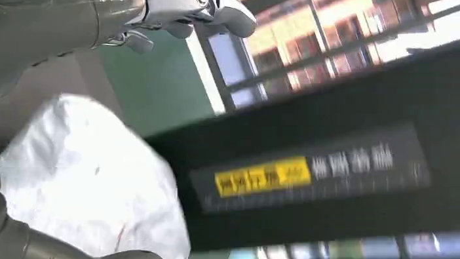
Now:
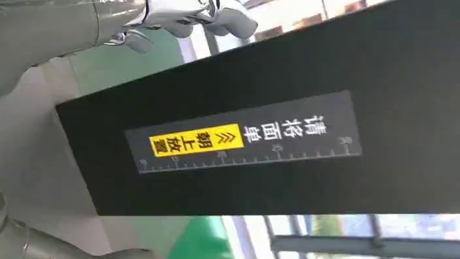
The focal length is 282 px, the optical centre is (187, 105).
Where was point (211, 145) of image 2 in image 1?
[278, 179]
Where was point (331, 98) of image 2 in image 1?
[396, 131]
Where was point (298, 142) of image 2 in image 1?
[366, 172]
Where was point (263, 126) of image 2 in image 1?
[330, 157]
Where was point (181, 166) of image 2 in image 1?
[248, 203]
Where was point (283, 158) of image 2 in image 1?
[352, 191]
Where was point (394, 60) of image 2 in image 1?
[456, 94]
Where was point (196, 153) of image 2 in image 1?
[262, 189]
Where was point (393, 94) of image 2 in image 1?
[459, 124]
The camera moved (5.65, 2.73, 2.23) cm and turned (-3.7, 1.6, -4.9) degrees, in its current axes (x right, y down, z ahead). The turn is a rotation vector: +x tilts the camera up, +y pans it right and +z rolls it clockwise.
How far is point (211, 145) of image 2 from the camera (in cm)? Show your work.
Match in image 1: (278, 179)
Lens distortion: small
With the camera's turn undone = (278, 179) rotated by (3.7, -1.6, 4.9) degrees = (262, 166)
Shift in x = 262 - 211 = 51 px
Pixels from centre = 262 - 187 = 75 px
Depth = (focal length * move right - pixels from centre * move ahead) / shift = (282 * 5.65 - 75 * 2.23) / 51 = (1593.3 - 167.25) / 51 = 1426.05 / 51 = 28.0 cm
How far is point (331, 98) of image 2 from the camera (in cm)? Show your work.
Match in image 1: (396, 131)
Lens distortion: small
With the camera's turn undone = (396, 131) rotated by (3.7, -1.6, 4.9) degrees = (381, 129)
Shift in x = 381 - 331 = 50 px
Pixels from centre = 381 - 187 = 194 px
Depth = (focal length * move right - pixels from centre * move ahead) / shift = (282 * 5.65 - 194 * 2.23) / 50 = (1593.3 - 432.62) / 50 = 1160.68 / 50 = 23.2 cm
